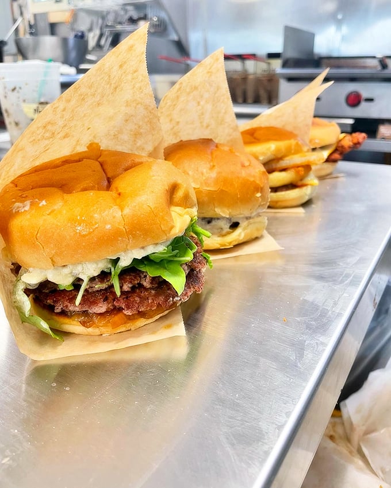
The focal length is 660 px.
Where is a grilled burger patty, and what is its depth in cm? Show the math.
Pixel: (130, 290)
Opposite edges: (39, 302), (203, 278)
Apparent size = sqrt((203 - 39)^2 + (302 - 278)^2) = 166 px
Physical size: about 10.8 cm
Depth = focal length * physical size / apparent size = 660 * 10.8 / 166 = 42.9 cm
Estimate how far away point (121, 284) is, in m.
0.426
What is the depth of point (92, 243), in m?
0.401
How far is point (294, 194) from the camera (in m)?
0.631
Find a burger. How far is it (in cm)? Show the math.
Pixel: (223, 190)
Opposite edges: (192, 139), (253, 238)
Apparent size = sqrt((253 - 192)^2 + (238 - 139)^2) = 116 px
Physical size: about 9.3 cm
Depth = focal length * physical size / apparent size = 660 * 9.3 / 116 = 52.9 cm
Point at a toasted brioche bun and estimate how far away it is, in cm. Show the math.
Pixel: (96, 320)
Opposite edges: (33, 312), (170, 311)
Apparent size = sqrt((170 - 33)^2 + (312 - 311)^2) = 137 px
Physical size: about 8.9 cm
Depth = focal length * physical size / apparent size = 660 * 8.9 / 137 = 42.9 cm
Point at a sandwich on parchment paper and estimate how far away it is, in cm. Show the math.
Pixel: (215, 155)
Opposite edges: (189, 73), (241, 241)
Apparent size = sqrt((241 - 189)^2 + (241 - 73)^2) = 176 px
Physical size: about 14.5 cm
Depth = focal length * physical size / apparent size = 660 * 14.5 / 176 = 54.4 cm
